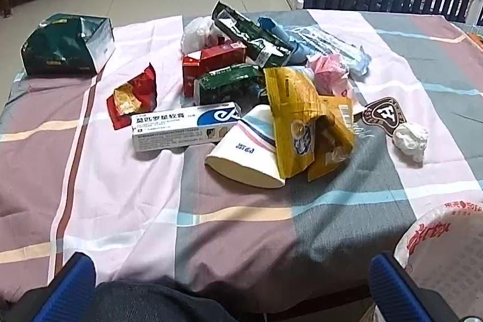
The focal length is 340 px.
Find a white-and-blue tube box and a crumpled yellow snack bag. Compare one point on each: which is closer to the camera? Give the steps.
White-and-blue tube box: pixel (185, 127), depth ≈ 39.8 cm
Crumpled yellow snack bag: pixel (308, 124), depth ≈ 32.3 cm
Compare the depths: 32.3 < 39.8
Answer: crumpled yellow snack bag
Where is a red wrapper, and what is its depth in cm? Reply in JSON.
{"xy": [135, 90], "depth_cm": 44.4}
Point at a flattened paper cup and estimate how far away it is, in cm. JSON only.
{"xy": [245, 157], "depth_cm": 35.9}
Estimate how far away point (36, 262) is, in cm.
30.2
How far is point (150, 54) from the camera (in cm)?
55.4
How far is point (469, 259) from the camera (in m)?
0.383
